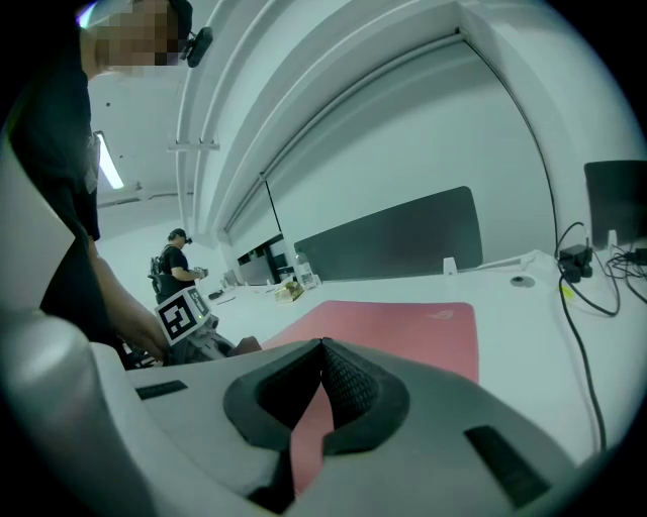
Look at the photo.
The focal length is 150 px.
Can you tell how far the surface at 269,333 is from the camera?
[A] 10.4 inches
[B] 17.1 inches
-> B
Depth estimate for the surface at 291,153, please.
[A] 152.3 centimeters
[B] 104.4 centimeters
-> B
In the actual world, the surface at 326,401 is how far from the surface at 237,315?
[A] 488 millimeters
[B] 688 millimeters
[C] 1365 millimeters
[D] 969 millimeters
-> B
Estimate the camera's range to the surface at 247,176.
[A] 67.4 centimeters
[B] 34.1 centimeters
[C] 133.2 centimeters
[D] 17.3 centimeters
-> C
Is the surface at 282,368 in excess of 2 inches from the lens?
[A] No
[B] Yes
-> B
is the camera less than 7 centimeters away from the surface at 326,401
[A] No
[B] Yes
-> A
